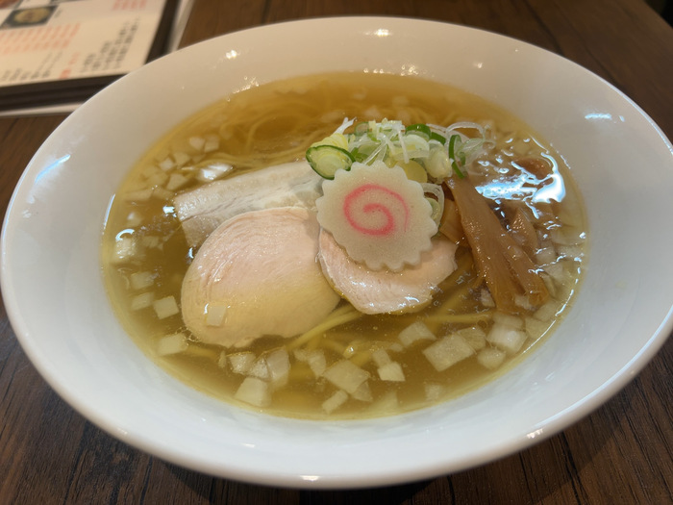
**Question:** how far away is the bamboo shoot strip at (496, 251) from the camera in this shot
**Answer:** 204 mm

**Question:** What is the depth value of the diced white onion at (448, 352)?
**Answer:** 192 mm

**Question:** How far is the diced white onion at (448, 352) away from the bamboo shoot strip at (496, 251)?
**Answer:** 38 mm

